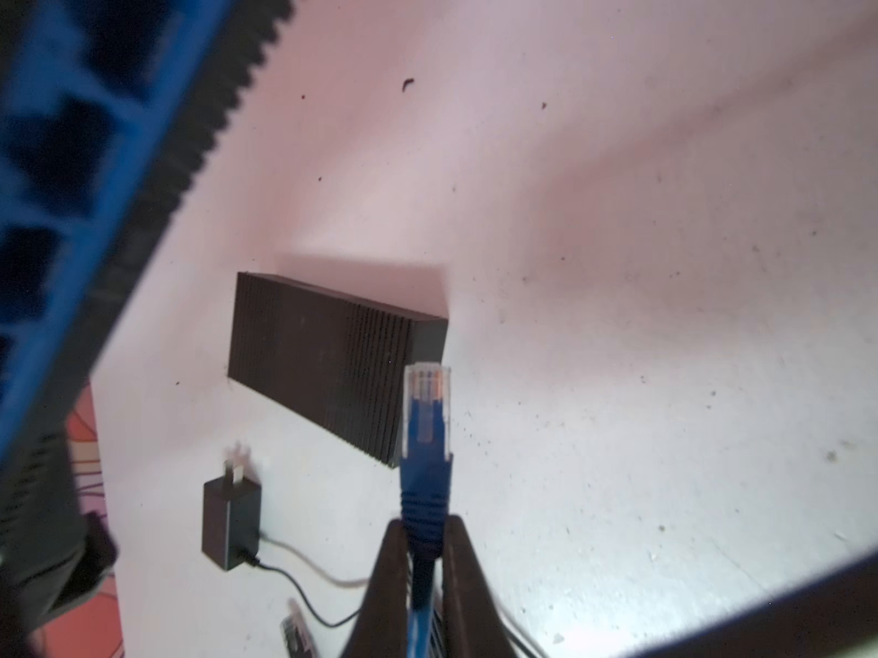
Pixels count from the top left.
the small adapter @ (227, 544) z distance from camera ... 25.2 centimetres.
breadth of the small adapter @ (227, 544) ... 3.8 centimetres.
